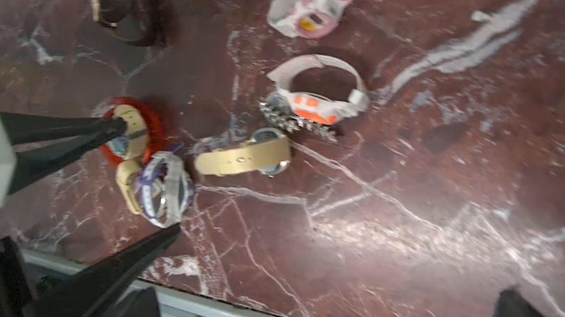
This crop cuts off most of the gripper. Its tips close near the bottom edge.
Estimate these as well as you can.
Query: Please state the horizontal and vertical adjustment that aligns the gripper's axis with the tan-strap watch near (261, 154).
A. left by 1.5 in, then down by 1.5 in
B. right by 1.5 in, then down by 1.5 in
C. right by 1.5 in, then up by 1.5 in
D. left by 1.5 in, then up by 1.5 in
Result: A.
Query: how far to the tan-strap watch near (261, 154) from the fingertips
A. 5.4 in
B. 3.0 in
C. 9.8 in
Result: A.
